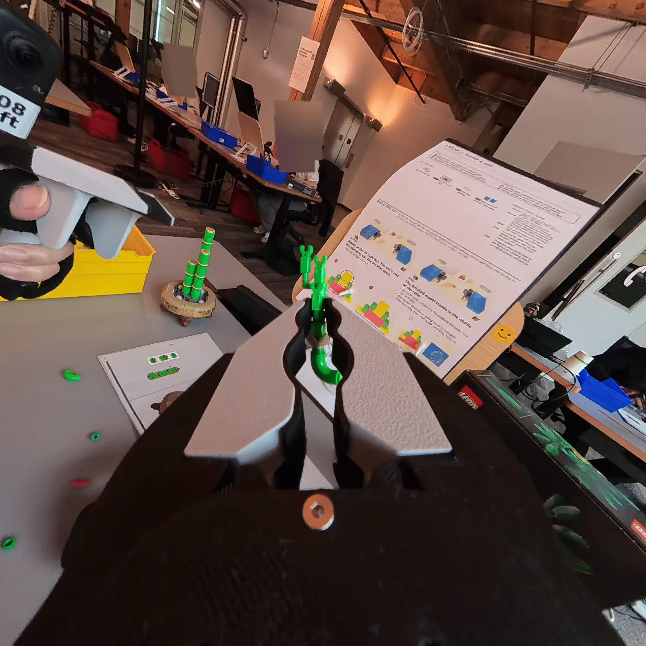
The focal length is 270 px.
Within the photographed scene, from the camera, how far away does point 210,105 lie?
11.346 feet

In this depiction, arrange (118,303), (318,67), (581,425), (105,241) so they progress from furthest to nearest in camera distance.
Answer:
(318,67) → (581,425) → (118,303) → (105,241)

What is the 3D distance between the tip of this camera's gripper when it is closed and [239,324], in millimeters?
498

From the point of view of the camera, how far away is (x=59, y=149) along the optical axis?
8.592ft

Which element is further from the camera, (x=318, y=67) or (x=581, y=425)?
(x=318, y=67)

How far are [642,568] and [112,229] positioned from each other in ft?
1.511

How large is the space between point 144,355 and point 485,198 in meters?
0.604

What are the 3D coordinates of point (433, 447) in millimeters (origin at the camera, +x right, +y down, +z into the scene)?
(27, 30, 65)

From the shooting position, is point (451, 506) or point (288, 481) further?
point (288, 481)

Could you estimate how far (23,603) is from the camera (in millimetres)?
218

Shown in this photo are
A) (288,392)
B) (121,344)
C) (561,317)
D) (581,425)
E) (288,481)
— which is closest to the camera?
(288,392)

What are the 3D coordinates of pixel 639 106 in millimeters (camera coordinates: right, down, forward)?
(3319, -2265, 2839)

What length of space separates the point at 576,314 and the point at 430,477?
4409mm

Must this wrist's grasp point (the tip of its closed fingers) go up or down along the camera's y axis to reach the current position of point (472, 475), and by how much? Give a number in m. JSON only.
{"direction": "down", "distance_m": 0.047}

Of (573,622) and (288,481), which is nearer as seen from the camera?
(573,622)

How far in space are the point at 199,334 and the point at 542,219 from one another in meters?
0.608

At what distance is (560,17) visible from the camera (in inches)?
123.59

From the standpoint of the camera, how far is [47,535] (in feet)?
0.828

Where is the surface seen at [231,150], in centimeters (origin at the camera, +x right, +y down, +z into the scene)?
(-87.1, -164.2, 257.6)

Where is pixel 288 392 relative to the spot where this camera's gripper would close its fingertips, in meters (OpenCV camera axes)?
(-0.009, 0.034, -0.074)

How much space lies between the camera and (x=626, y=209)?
10.140ft

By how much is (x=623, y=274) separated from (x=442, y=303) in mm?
4097

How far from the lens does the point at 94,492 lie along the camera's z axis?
28.9 centimetres

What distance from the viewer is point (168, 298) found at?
504 mm

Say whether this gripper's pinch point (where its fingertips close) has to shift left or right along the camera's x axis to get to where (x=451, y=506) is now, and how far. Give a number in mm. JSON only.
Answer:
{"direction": "right", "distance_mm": 26}

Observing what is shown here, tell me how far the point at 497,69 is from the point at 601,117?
2594 mm

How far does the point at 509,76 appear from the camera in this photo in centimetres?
462.3
